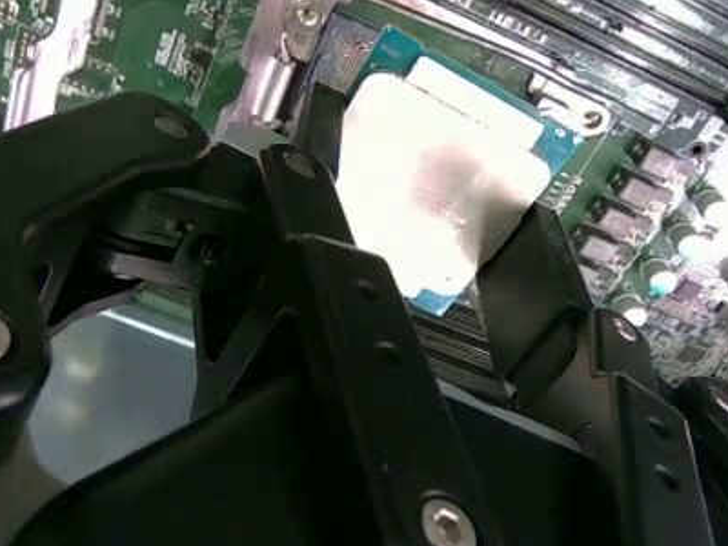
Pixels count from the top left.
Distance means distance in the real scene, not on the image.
dist pixel (474, 428) to pixel (406, 424)?
Answer: 18 mm
How far is pixel (330, 324) from me, looking through this camera?
Answer: 78 mm
For this image, determine the depth of pixel (181, 479).
Answer: 64 mm
Pixel (634, 304) is how far from the camera?
Answer: 224 mm
Depth comparison between pixel (559, 212) and pixel (474, 428): which is farther?
Answer: Pixel (559, 212)
depth of pixel (406, 424)
Answer: 70 mm
